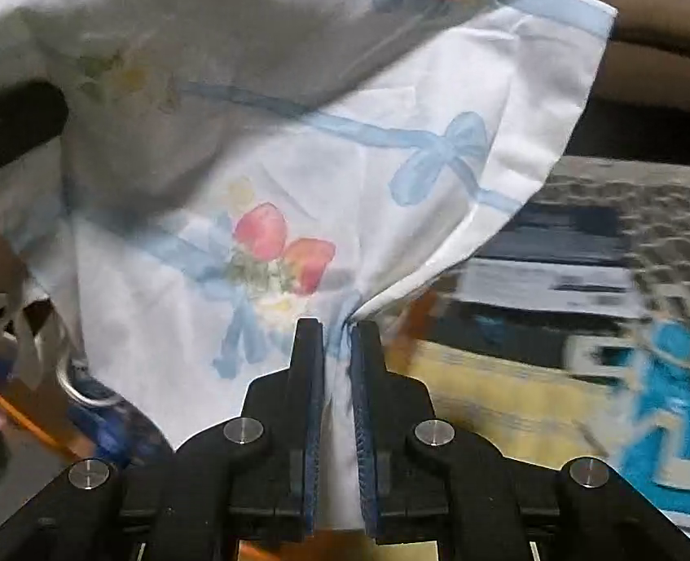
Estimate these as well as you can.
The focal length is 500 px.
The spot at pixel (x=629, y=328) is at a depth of 355 millimetres.
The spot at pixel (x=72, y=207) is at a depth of 164 millimetres.
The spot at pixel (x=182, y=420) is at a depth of 161 millimetres.
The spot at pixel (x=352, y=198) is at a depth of 148 millimetres.
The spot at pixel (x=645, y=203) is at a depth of 480 millimetres.
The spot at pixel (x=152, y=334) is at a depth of 168 millimetres.
